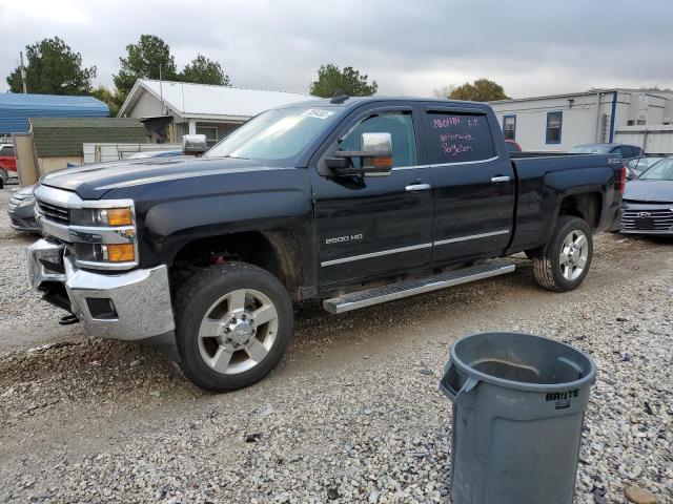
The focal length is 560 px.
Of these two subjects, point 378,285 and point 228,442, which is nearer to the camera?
point 228,442

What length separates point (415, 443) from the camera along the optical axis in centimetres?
315

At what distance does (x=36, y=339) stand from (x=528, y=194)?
4.68 metres

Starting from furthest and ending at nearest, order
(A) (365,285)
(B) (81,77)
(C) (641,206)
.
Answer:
(B) (81,77), (C) (641,206), (A) (365,285)

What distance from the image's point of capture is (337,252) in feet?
13.8

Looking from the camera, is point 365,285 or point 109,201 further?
point 365,285

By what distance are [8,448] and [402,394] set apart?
2.37 metres

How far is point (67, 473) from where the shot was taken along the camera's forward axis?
2961 millimetres

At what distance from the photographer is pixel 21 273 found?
7164 millimetres

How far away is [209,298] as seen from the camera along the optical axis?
3543mm

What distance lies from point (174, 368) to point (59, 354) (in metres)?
1.01

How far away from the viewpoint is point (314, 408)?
11.7ft

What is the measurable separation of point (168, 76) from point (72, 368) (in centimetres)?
4649

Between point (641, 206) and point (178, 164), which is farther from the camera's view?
point (641, 206)

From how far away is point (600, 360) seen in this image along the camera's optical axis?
429 centimetres

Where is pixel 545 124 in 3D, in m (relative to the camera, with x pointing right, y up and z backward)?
(9.27, 5.67, -25.00)

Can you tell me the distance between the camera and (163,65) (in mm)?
46062

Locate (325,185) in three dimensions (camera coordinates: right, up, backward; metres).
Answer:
(-0.08, 0.48, -4.08)

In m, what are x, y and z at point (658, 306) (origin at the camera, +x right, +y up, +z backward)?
(3.29, -0.55, -5.74)

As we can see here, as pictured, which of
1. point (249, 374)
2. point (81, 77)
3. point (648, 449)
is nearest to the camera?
point (648, 449)

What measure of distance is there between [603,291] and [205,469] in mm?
5017

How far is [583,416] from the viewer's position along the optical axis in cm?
234

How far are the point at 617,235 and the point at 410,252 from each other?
692 cm
